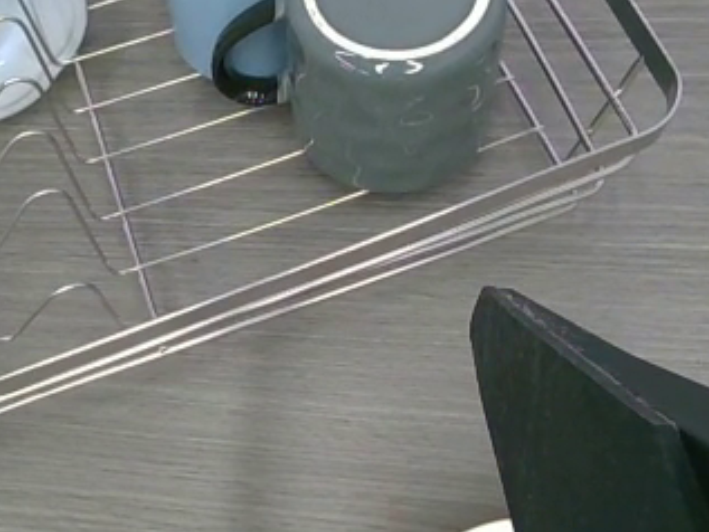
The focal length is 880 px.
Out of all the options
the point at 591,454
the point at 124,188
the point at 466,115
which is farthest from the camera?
the point at 124,188

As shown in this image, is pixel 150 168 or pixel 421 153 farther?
pixel 150 168

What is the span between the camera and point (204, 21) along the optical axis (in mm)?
373

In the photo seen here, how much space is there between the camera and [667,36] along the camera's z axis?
1.474ft

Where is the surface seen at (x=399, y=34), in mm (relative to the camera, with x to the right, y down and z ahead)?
(16, -85, 321)

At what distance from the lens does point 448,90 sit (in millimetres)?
332

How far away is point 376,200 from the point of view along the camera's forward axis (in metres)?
0.42

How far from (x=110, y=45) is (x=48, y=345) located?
16.9cm

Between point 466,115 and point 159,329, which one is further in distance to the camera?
point 159,329

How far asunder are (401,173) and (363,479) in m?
0.13

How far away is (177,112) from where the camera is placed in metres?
0.44

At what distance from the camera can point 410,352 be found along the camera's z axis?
398 mm

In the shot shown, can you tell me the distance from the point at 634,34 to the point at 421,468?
19.2 cm

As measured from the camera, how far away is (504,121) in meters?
0.44

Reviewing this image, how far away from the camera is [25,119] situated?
44.7cm

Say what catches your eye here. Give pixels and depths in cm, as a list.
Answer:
- rack [309, 298]: 40.7 cm

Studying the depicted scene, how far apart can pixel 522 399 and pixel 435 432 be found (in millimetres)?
261

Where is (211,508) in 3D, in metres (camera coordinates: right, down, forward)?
(-0.062, 0.103, 0.377)
